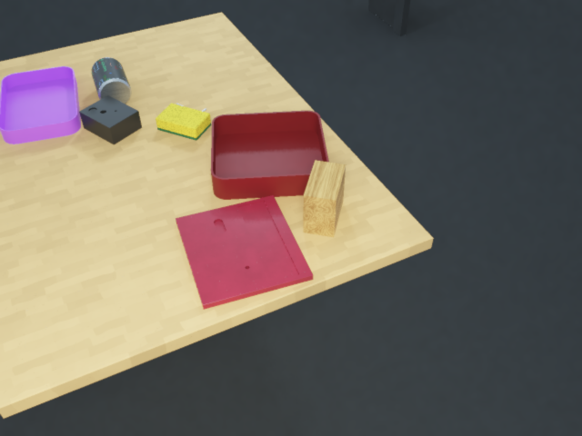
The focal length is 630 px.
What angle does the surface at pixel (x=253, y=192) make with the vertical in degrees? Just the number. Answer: 0
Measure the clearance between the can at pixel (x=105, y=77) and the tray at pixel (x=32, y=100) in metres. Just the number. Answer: 0.04
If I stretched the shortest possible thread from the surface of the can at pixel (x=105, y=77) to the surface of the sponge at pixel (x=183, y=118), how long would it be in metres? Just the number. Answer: 0.10
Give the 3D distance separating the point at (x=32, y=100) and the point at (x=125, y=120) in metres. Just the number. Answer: 0.29
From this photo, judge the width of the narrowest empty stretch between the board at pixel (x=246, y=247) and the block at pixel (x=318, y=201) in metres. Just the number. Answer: 0.02
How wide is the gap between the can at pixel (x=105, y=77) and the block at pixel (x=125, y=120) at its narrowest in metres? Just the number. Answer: 0.01
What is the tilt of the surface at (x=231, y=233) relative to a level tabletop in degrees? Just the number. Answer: 0
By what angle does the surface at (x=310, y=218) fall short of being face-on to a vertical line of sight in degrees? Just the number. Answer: 90
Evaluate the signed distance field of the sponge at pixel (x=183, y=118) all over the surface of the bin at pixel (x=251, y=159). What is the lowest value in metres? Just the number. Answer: 0.03
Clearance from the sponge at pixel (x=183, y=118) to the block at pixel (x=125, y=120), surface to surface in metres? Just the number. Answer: 0.04
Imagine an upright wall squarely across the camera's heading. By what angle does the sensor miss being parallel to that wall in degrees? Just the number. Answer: 44
